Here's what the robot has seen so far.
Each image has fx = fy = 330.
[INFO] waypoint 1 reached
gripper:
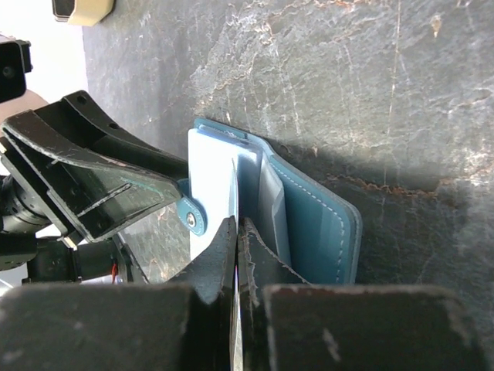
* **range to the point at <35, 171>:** 216 mm.
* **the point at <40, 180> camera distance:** 232 mm.
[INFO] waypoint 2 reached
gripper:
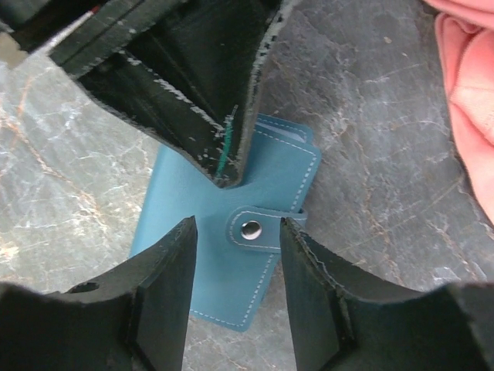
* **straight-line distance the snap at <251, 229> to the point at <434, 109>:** 117 mm.
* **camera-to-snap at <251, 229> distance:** 164 mm.
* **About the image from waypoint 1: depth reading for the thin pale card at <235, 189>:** 163 mm.
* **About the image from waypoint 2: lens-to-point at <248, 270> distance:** 170 mm.
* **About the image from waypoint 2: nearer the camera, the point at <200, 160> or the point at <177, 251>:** The point at <177, 251>.
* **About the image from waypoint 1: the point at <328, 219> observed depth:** 122 mm.
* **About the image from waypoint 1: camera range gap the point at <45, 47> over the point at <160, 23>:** 432 mm.
